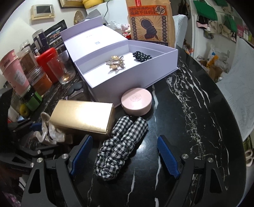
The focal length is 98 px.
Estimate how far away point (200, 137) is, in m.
0.109
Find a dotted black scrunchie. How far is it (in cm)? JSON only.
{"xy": [142, 56], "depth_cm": 25.3}
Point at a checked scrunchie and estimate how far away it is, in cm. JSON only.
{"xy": [122, 143], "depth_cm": 11.2}
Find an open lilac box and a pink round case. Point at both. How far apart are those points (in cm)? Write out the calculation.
Open lilac box: at (127, 75), depth: about 15.2 cm
Pink round case: at (136, 101), depth: about 14.9 cm
Offset in the image plane: about 4.5 cm
Depth offset = 15.2 - 14.9 = 0.3 cm
Straight-line distance = sqrt(offset in the image plane^2 + depth offset^2) = sqrt(4.5^2 + 0.3^2) = 4.5 cm
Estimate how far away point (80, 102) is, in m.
0.134
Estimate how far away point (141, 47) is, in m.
0.287
